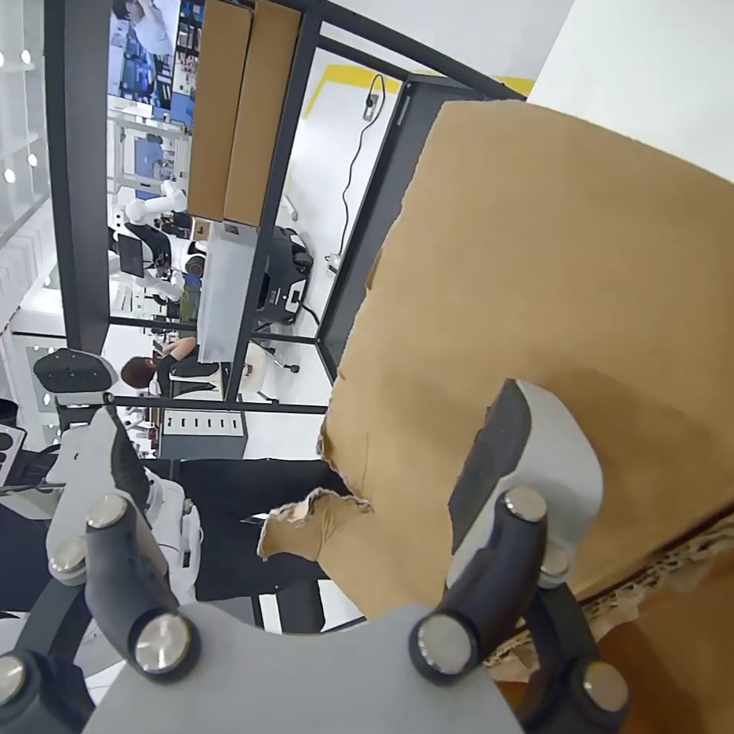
Q1. To grasp the box @ [227, 22], what opening width is needed? Reply in plain English.
A1. Side to side, the width of the box @ [227, 22] is about 61 millimeters.

Q2. How long is the box @ [227, 22] at its longest point? Reply in plain English.
A2. In real life, the box @ [227, 22] is about 296 millimeters long.

Q3. How far away does the box @ [227, 22] sit from the point where this was shot? Reply in plain English.
A3. Relative to the camera, the box @ [227, 22] sits at a depth of 479 millimeters.

